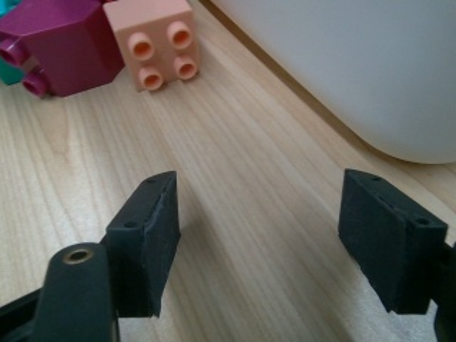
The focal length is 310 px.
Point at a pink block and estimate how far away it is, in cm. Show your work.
Location: (153, 24)
Edge pixels: (120, 48), (194, 32)
Apparent span = sqrt((194 - 120)**2 + (48 - 32)**2) = 76 px
Physical span ~ 3.0 cm
Depth = focal length * physical span / apparent span = 310 * 3.0 / 76 = 12.2 cm
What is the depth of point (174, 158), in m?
0.124
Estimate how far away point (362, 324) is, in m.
0.093
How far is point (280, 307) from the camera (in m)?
0.096
